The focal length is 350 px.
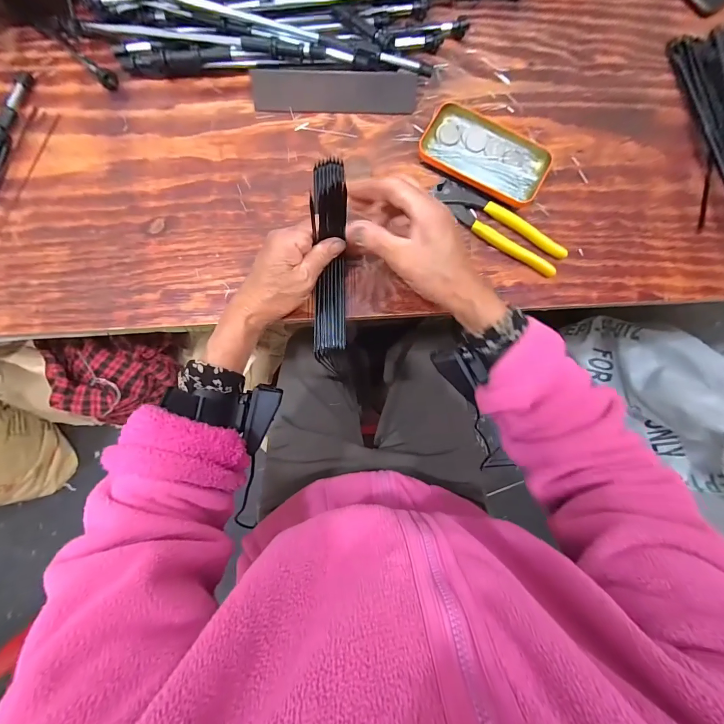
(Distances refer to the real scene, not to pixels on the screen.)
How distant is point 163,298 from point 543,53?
0.558 meters

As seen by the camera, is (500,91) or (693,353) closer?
(500,91)

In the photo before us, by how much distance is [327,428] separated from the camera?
2.034 feet

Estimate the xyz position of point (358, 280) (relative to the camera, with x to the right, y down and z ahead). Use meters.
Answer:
(-0.004, -0.093, 0.400)

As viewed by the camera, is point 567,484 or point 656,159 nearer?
point 567,484

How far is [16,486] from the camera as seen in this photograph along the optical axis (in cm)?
100.9

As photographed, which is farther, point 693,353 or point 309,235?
point 693,353

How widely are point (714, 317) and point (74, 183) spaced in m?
1.271

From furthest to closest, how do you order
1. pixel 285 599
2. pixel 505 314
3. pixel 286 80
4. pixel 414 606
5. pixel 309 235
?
pixel 286 80 → pixel 309 235 → pixel 505 314 → pixel 285 599 → pixel 414 606

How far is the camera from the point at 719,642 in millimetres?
176

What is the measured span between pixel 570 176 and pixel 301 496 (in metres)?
0.530

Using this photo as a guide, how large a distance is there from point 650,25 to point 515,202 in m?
0.319

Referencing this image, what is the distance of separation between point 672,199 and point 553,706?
525 mm

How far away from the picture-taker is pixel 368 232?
306 millimetres

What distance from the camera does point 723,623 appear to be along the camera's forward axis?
0.600 feet

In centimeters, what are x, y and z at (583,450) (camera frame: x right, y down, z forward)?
(18.4, 7.4, 29.0)

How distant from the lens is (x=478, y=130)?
416 millimetres

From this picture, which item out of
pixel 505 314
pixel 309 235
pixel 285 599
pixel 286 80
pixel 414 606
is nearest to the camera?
pixel 414 606

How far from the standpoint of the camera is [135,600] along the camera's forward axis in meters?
0.216

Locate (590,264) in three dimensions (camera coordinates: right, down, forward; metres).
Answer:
(0.264, -0.113, 0.404)

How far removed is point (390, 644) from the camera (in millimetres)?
188

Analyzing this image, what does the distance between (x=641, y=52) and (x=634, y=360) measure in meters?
0.525

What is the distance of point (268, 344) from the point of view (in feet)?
2.388
